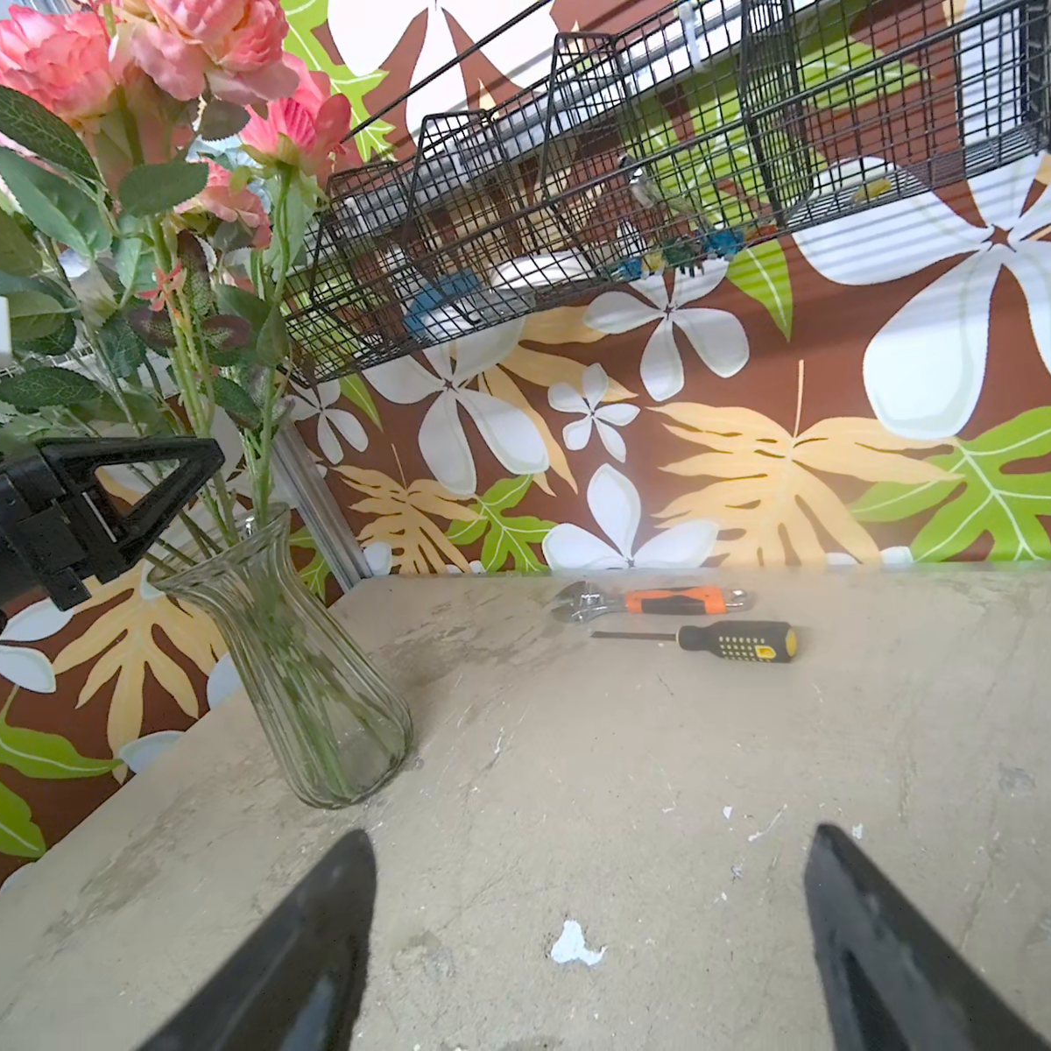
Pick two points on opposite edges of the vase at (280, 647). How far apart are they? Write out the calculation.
Actual span: about 21.1 cm
Edge pixels: (222, 551), (369, 794)
Apparent span = sqrt((369 - 222)^2 + (794 - 551)^2) = 284 px
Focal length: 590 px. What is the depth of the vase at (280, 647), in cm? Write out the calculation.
Depth = focal length * actual span / apparent span = 590 * 21.1 / 284 = 43.8 cm
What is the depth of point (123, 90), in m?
0.292
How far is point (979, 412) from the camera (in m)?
0.435
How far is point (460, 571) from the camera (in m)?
0.819
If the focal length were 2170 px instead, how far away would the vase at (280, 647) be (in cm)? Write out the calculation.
Depth = focal length * actual span / apparent span = 2170 * 21.1 / 284 = 161.2 cm
